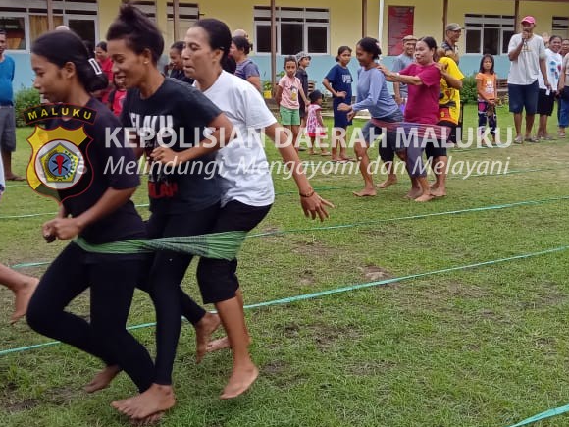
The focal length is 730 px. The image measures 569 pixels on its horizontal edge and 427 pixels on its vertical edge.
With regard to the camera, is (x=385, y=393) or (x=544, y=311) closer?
(x=385, y=393)

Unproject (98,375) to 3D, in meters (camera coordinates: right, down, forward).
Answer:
(-0.83, 0.72, 3.28)

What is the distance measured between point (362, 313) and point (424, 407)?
1.12 m

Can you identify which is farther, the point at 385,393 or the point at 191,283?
the point at 191,283

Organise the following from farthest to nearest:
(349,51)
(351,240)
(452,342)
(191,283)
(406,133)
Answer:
1. (349,51)
2. (406,133)
3. (351,240)
4. (191,283)
5. (452,342)

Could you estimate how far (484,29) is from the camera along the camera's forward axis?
2278 cm

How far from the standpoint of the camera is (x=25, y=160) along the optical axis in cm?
977

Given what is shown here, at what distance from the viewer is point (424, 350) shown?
11.9 feet

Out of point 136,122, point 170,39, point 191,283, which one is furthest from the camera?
point 170,39

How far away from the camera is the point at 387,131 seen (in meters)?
7.53

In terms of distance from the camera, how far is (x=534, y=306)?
13.9 ft

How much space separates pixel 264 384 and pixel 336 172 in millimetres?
6315

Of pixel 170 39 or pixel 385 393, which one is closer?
pixel 385 393

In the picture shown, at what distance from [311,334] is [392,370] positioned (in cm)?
58

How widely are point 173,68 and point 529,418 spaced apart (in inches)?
205

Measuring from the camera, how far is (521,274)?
15.9ft

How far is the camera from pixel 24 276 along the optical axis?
3.96m

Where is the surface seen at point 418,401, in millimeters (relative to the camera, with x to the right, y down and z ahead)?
(555, 778, 3116)

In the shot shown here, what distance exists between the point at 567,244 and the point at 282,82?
5.40 m

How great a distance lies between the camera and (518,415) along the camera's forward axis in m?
2.99

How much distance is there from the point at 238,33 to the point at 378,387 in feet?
14.2

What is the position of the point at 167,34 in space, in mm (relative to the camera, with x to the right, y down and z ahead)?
(-2945, -4482, 17923)

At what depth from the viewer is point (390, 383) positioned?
3293mm
